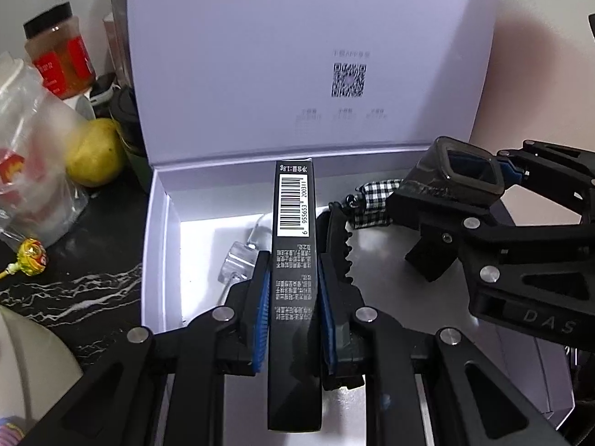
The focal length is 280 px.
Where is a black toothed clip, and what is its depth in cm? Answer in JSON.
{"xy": [340, 244], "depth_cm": 16.3}
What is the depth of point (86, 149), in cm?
17.0
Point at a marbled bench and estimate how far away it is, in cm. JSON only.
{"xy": [79, 290], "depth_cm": 14.7}
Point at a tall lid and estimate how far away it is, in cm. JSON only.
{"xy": [306, 16], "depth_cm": 11.8}
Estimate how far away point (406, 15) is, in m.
0.124
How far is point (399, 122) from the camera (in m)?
0.163
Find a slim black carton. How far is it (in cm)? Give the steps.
Location: (292, 268)
Endpoints: (270, 295), (317, 295)
Span in pixels = 317 - 270 = 47 px
Real span ≈ 1.7 cm
Depth = focal length · real span / span in pixels = 280 · 1.7 / 47 = 10.1 cm
